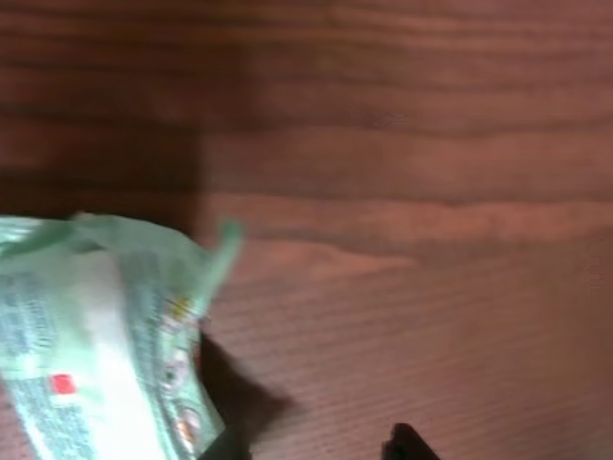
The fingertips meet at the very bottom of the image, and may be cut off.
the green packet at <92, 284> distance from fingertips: 0.07 meters
